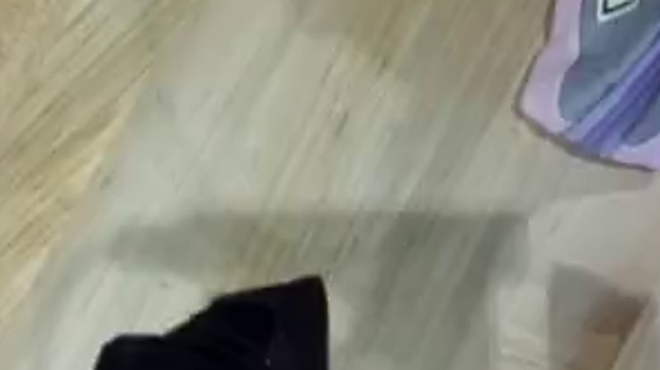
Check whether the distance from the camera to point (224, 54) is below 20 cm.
No

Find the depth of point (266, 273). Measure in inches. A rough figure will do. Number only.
13

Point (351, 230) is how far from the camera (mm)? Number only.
340

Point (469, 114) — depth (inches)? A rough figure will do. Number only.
14

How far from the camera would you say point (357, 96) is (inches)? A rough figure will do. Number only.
14

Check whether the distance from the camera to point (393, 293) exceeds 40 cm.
No

